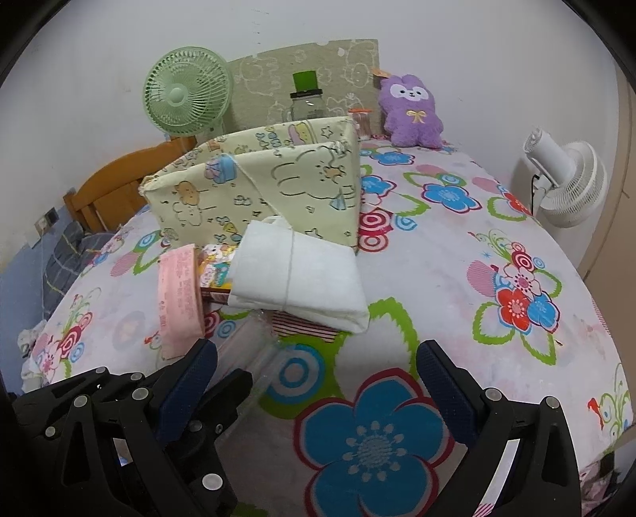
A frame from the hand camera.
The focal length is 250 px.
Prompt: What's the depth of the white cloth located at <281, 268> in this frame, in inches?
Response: 5.5 inches

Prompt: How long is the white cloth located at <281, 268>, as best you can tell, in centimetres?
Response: 8.0 centimetres

